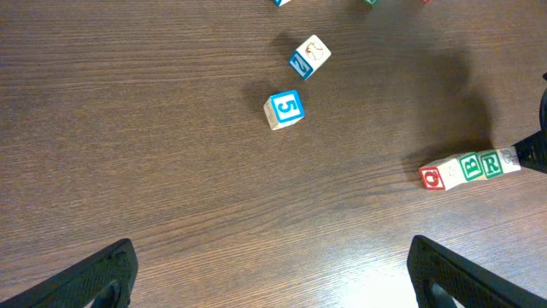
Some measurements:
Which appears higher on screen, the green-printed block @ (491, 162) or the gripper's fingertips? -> In the picture, the green-printed block @ (491, 162) appears higher than the gripper's fingertips.
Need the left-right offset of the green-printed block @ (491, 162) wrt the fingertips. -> 26.0cm right or so.
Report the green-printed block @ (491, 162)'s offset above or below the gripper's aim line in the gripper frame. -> Go 8.1cm down.
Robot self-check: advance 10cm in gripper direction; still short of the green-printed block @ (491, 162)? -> yes
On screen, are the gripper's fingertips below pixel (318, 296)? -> No.
